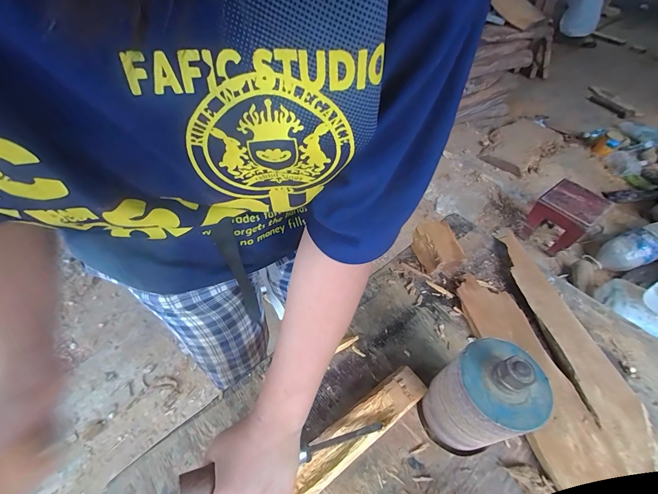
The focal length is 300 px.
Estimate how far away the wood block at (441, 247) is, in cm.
62.7
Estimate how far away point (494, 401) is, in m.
0.332
